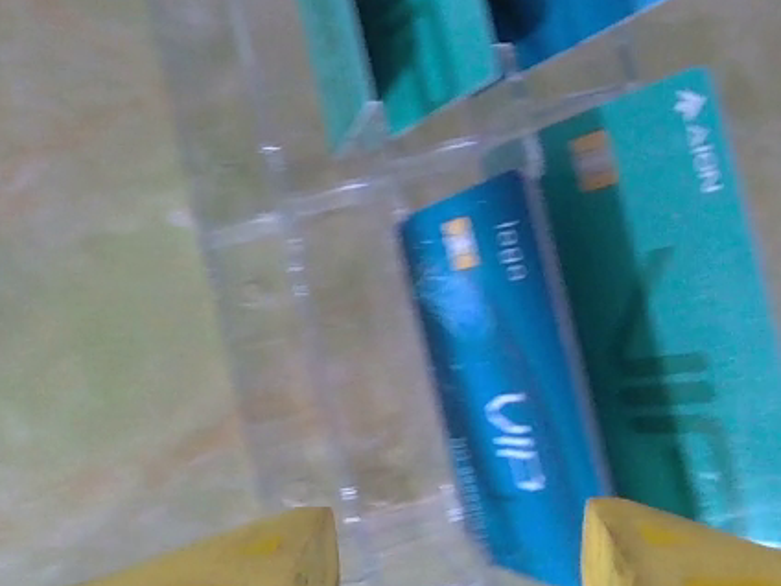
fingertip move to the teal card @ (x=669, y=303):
Right 1.6 in, up 0.3 in and forward 1.9 in.
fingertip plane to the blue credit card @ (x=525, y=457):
2.0 in.
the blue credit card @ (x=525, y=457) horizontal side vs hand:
Right.
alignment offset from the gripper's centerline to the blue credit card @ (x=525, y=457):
Right 0.6 in and down 1.2 in.
